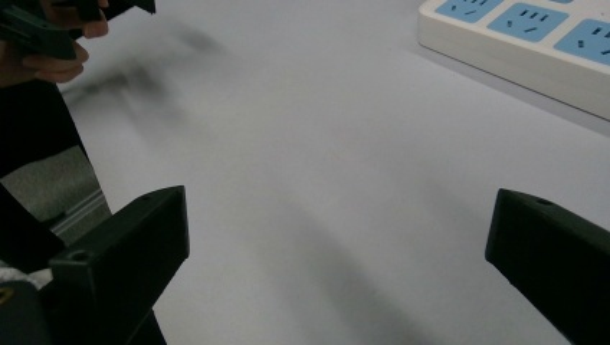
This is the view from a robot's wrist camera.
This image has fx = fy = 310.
Q1. Work out how far the spot at pixel x=502, y=224 is from the camera's viewpoint.
A1. about 3.4 inches

Q2. Work out how far the spot at pixel x=432, y=259 is from the camera's viewpoint.
A2. about 6.3 inches

Q3. Work out how far the spot at pixel x=331, y=318 is from the camera's viewpoint.
A3. about 6.2 inches

Q4. Work out how far the spot at pixel x=327, y=196 is from the camera's viewpoint.
A4. about 7.9 inches

Q5. Work out how far the spot at pixel x=114, y=147 is from the camera's viewpoint.
A5. about 11.4 inches

Q6. Work out how far the spot at pixel x=369, y=327 is from the camera's viewpoint.
A6. about 5.9 inches

Q7. Estimate the distance from the camera to the spot at pixel x=423, y=17.
A7. about 9.3 inches

